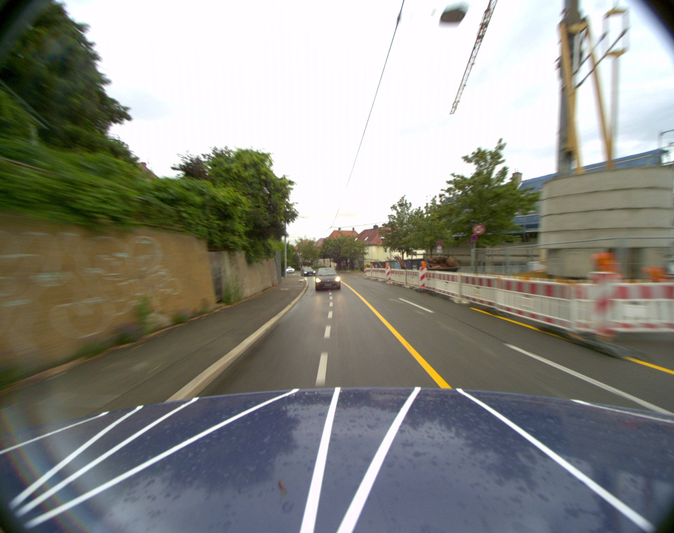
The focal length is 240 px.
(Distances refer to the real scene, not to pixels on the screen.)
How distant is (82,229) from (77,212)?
0.36 metres

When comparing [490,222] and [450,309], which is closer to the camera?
[450,309]

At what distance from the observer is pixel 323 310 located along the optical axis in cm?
890

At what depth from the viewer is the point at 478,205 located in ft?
45.6

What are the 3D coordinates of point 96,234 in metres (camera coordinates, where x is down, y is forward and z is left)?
(-0.62, 4.27, 4.36)

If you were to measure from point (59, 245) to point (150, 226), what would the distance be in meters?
2.31

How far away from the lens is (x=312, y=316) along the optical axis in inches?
311

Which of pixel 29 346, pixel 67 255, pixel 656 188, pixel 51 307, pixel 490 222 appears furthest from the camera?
pixel 490 222

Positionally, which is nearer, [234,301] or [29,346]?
[29,346]

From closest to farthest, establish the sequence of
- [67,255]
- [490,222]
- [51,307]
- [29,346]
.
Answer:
[29,346] → [51,307] → [67,255] → [490,222]

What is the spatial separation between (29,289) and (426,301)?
10599mm

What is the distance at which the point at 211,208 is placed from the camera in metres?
8.04

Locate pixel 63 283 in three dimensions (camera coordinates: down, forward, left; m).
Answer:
(0.22, 3.72, 4.31)

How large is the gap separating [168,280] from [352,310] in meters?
5.72

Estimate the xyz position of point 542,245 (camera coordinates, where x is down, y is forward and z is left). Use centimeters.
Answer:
(-87, 862, -743)

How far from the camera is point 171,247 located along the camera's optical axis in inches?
245

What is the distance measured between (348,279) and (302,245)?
185 ft

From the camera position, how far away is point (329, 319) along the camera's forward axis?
7.63m

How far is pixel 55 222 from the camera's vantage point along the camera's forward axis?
3741 millimetres

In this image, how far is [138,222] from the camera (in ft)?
18.9

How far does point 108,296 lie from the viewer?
14.5ft

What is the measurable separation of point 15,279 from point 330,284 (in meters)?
12.6

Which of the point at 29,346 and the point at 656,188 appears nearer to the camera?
the point at 29,346
